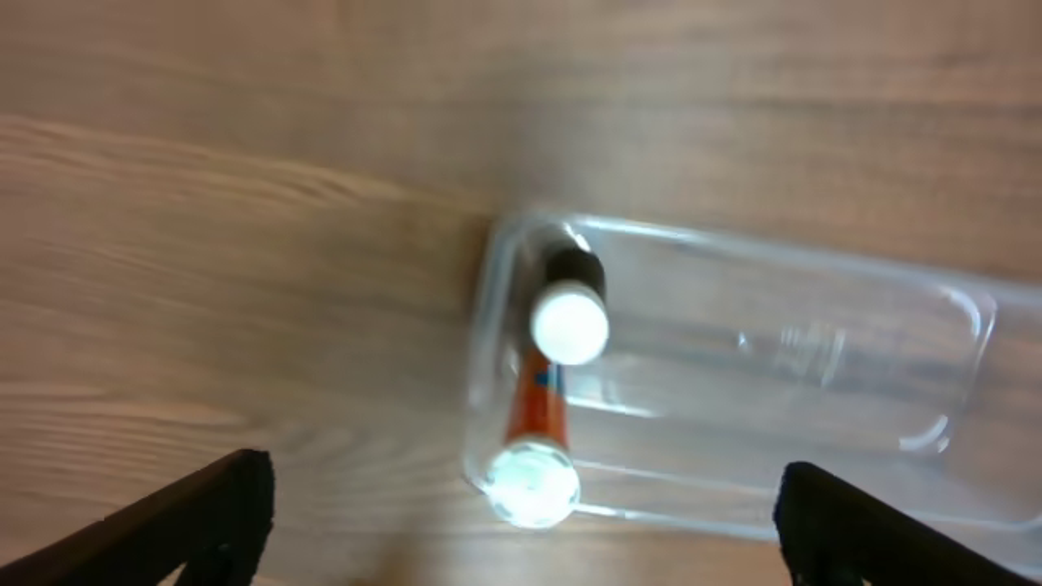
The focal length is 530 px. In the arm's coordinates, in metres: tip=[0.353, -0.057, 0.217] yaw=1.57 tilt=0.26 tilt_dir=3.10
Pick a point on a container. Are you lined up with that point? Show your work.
Container: at (849, 363)
Going straight down, the gripper lands at: (516, 276)
Offset right in the picture ≈ 0.209 m
Offset up in the picture ≈ -0.053 m
Picture right, in the arm's axes = (cos(yaw), sin(yaw)) = (cos(1.57), sin(1.57)) = (0.001, 1.000)
Picture up, in the arm's axes = (-sin(yaw), cos(yaw)) = (-1.000, 0.001)
Move = offset right × picture right + offset up × picture up = 0.209 × (0.001, 1.000) + (-0.053) × (-1.000, 0.001) = (0.053, 0.209) m
New position = tip + move = (0.353, -0.057) + (0.053, 0.209) = (0.406, 0.152) m
Distance to move = √(0.053² + 0.209²) = 0.216 m
Lined up (within 0.02 m)? 0.216 ≥ 0.02, so no
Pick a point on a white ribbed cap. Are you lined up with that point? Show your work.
White ribbed cap: at (570, 316)
Going straight down, the gripper lands at: (516, 276)
Offset right in the picture ≈ 0.020 m
Offset up in the picture ≈ 0.004 m
Picture right, in the arm's axes = (cos(yaw), sin(yaw)) = (cos(1.57), sin(1.57)) = (0.001, 1.000)
Picture up, in the arm's axes = (-sin(yaw), cos(yaw)) = (-1.000, 0.001)
Move = offset right × picture right + offset up × picture up = 0.020 × (0.001, 1.000) + 0.004 × (-1.000, 0.001) = (-0.004, 0.020) m
New position = tip + move = (0.353, -0.057) + (-0.004, 0.020) = (0.349, -0.037) m
Distance to move = √((-0.004)² + 0.020²) = 0.02040 m
Lined up (within 0.02 m)? 0.02040 ≥ 0.02, so no
